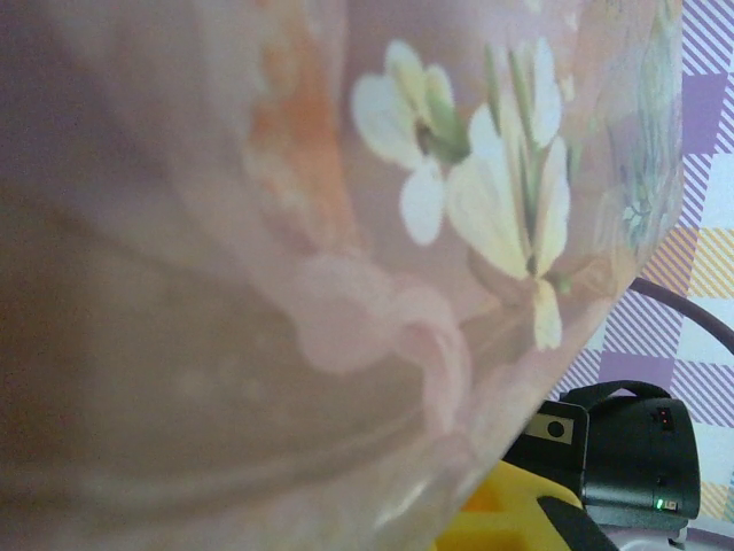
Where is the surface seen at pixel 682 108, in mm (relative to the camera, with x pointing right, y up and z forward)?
(378, 197, 522)

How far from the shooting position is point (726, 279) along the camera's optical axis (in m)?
0.548

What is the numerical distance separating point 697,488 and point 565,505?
7.68 inches

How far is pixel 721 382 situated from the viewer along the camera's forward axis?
22.73 inches

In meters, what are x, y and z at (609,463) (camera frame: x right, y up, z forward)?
(0.115, -0.086, 0.206)

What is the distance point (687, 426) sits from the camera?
210mm

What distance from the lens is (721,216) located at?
0.534 meters

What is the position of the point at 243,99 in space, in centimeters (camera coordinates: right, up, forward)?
(-1.0, 1.5, 3.9)

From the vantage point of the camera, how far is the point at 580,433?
6.48 inches

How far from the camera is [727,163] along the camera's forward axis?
52.0 centimetres

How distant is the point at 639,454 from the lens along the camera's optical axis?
207 mm

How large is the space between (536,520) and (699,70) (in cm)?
63.9

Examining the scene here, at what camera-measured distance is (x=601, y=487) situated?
8.03 inches

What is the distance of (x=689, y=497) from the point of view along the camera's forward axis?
19.8 cm
